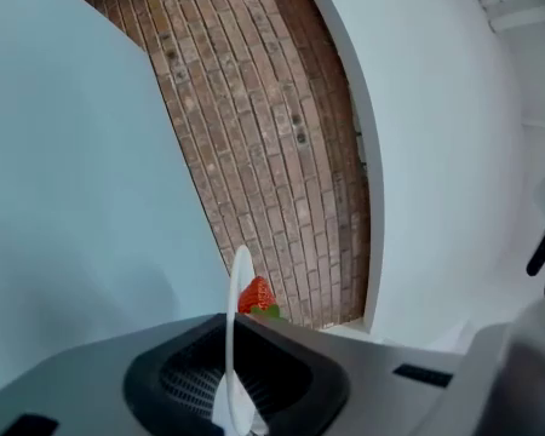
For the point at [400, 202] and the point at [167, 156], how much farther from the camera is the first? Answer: about 8.0 in
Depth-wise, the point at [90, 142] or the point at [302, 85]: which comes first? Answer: the point at [90, 142]
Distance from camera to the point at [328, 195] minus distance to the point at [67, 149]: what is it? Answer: about 24.4 in
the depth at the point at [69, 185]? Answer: about 5.4 in
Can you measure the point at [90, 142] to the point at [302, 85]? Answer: about 26.8 in
